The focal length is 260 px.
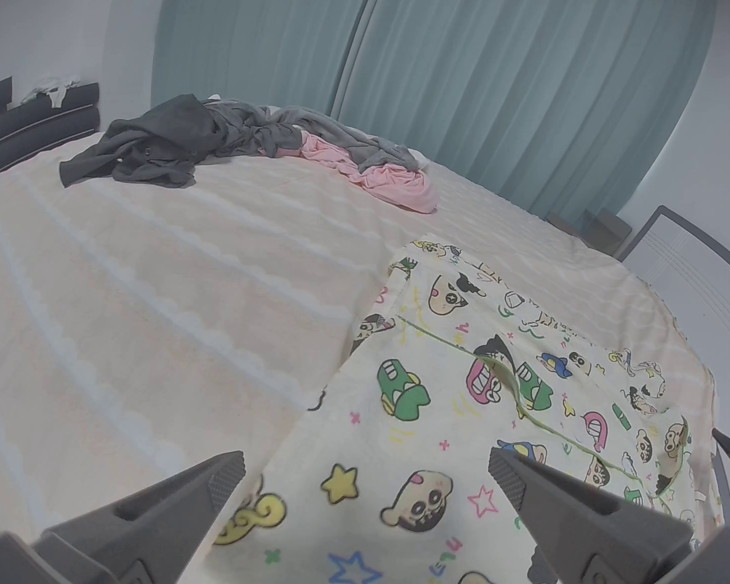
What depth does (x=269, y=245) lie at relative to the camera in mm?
266

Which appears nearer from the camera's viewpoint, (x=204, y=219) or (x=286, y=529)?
(x=286, y=529)

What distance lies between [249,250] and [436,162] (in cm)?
139.7

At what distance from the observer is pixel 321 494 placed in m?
0.105

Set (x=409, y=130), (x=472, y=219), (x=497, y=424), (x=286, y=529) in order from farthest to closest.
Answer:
1. (x=409, y=130)
2. (x=472, y=219)
3. (x=497, y=424)
4. (x=286, y=529)

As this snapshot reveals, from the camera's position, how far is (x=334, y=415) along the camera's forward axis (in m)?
0.133

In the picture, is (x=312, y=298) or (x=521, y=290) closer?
(x=312, y=298)

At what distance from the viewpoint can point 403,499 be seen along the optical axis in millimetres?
116

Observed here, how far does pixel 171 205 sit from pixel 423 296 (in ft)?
1.036

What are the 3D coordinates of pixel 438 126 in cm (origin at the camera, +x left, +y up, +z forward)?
(-38.1, 88.3, 124.9)

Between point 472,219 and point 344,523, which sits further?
point 472,219

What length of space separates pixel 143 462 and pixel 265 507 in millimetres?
73

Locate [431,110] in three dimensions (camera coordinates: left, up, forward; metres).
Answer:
(-0.339, 0.954, 1.209)

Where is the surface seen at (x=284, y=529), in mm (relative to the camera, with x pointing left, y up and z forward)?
(38, -107, 86)

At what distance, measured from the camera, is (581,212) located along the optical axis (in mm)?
1303

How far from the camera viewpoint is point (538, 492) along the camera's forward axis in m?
0.051

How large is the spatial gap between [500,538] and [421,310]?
192 millimetres

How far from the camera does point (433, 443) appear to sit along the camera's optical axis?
0.151 meters

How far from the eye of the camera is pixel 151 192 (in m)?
0.281

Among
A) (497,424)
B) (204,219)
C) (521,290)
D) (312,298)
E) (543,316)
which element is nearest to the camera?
(497,424)

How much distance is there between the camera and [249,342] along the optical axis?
173mm

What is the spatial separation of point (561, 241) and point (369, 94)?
1173 mm
